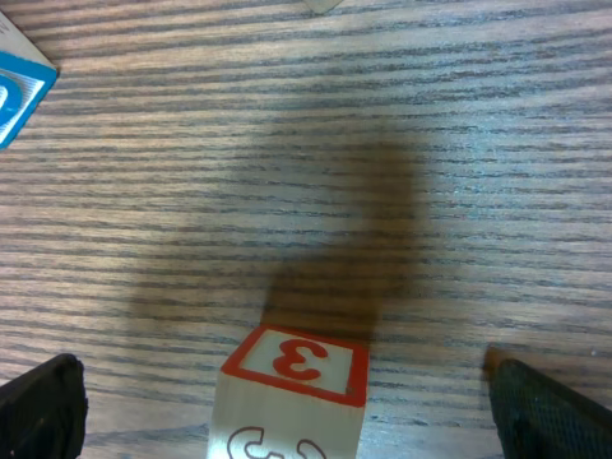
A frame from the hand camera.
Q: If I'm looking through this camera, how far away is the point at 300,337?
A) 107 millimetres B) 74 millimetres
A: A
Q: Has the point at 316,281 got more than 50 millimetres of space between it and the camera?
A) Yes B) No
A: A
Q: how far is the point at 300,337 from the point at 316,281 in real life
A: 15 millimetres
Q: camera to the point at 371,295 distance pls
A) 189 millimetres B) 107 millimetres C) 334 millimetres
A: B
